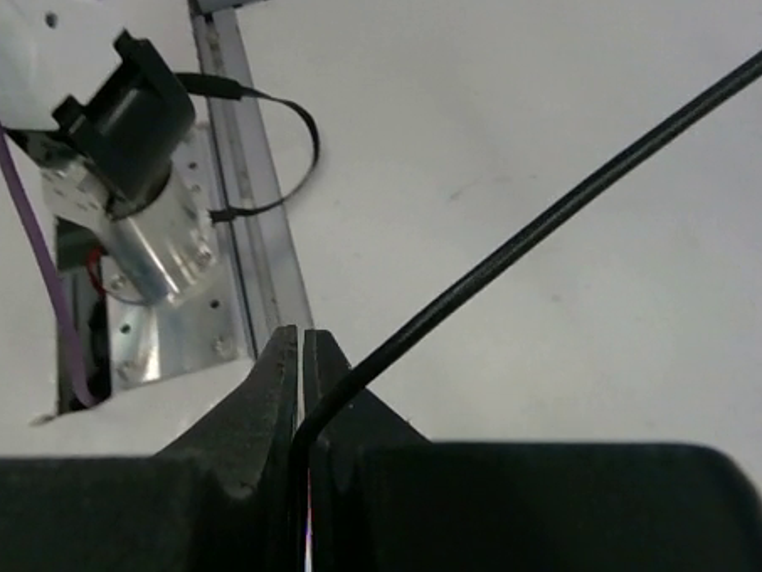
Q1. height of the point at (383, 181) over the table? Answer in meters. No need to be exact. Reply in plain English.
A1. Relative to the table, the height of the point at (383, 181) is 0.00 m.

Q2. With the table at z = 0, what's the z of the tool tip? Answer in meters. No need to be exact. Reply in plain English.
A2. The fingertips are 0.24 m off the table.

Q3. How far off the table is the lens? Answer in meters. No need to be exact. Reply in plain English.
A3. The lens's height over the table is 0.38 m.

